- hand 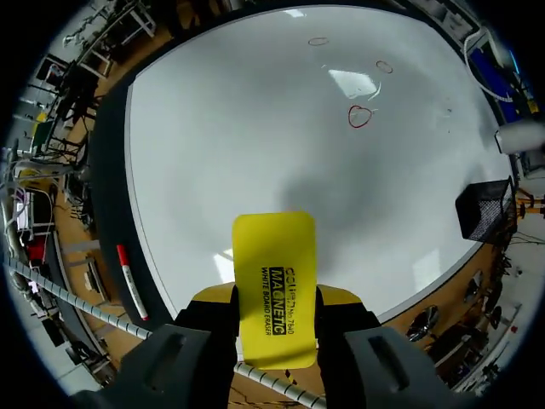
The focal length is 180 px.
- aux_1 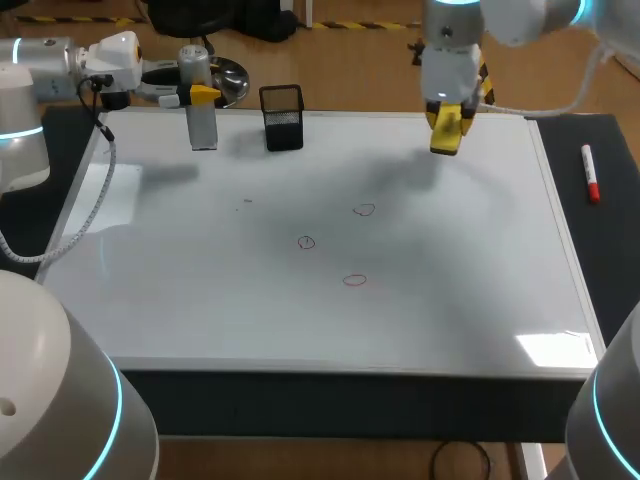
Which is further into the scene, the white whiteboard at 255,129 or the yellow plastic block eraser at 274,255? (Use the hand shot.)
white whiteboard
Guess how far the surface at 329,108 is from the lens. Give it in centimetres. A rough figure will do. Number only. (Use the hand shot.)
19
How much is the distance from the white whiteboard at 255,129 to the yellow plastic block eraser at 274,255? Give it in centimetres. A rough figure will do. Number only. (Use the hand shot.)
16
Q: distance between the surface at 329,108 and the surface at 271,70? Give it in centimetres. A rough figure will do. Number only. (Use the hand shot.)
10
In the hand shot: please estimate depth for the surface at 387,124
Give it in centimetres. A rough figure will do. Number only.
18
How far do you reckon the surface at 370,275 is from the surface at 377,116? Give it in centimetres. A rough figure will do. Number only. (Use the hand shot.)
20
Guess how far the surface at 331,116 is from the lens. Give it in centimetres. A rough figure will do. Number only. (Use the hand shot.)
19
